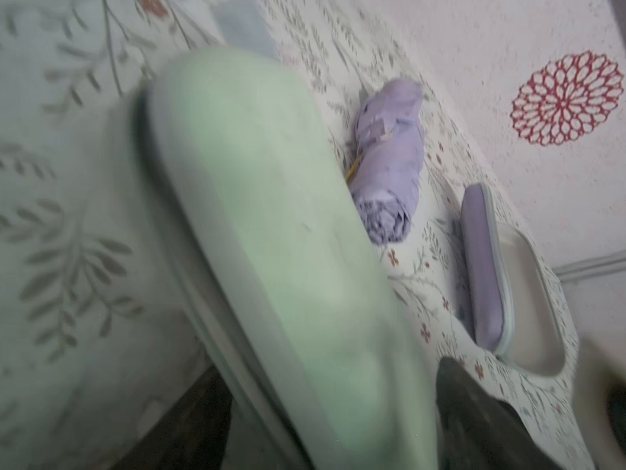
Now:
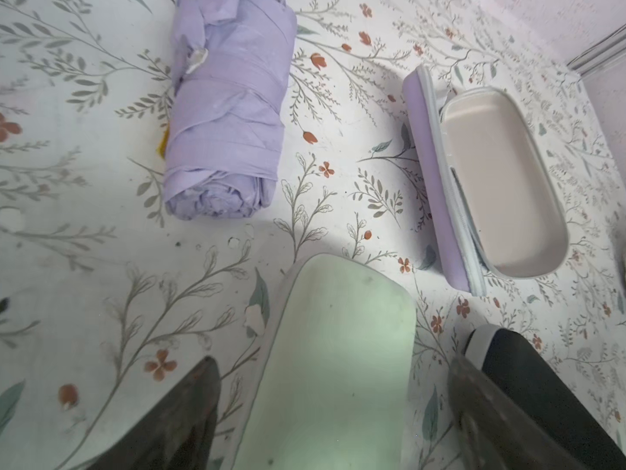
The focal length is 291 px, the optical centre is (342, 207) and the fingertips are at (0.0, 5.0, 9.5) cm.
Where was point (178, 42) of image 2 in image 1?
[374, 121]
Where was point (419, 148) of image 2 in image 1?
[472, 234]
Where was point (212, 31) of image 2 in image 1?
[396, 124]
